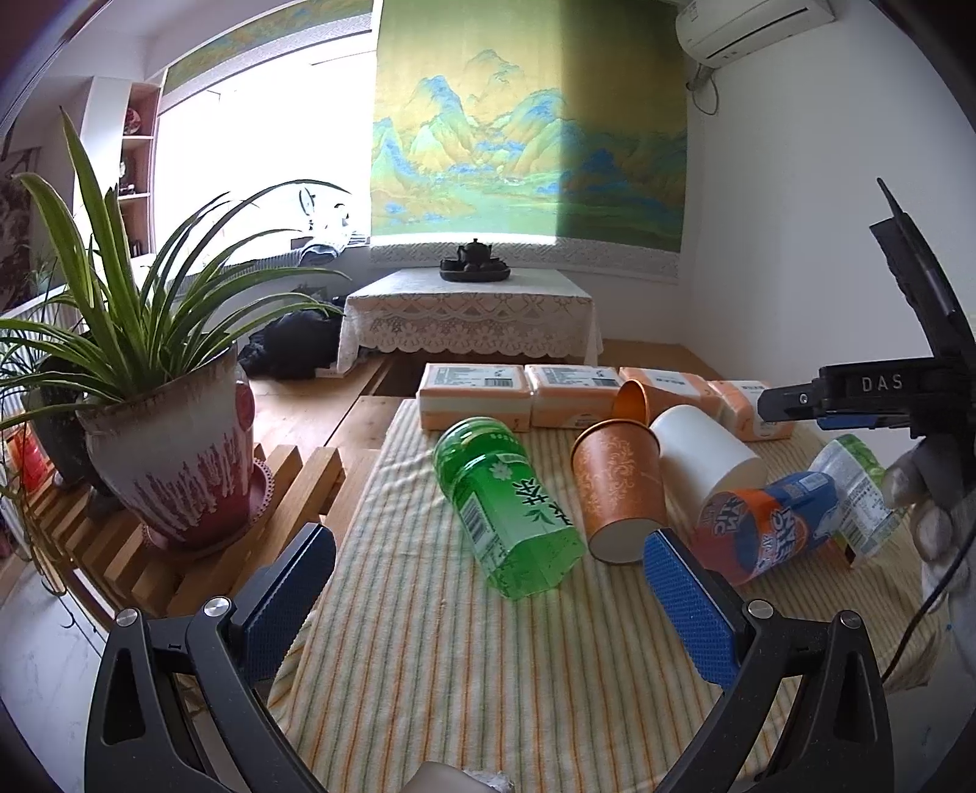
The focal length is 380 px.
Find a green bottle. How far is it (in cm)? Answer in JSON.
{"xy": [505, 506], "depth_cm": 20.6}
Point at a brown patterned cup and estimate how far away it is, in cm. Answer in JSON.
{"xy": [617, 481], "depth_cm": 22.8}
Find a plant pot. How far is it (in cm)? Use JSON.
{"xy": [177, 451], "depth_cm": 18.1}
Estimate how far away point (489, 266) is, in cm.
118.2
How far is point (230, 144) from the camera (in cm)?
152.8
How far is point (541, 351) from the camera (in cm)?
106.9
